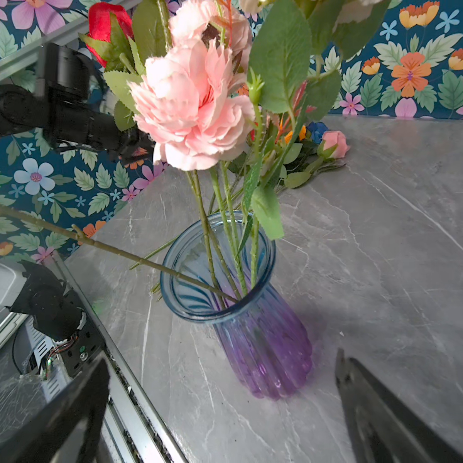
- If the photo is cropped starting at the lower edge, would the red rosebud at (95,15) be removed before the pink peony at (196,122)?
- No.
- Which side of the pink peony, right or left, should a spoon go if it must sit between the pink peony and the red rosebud in the picture?
- Left.
- If this photo were rotated 90 degrees counterclockwise, would the pink peony be below or above the red rosebud?
- Above.
- Does a band rising from the image's bottom edge touch the pink peony before it touches the red rosebud?
- Yes.
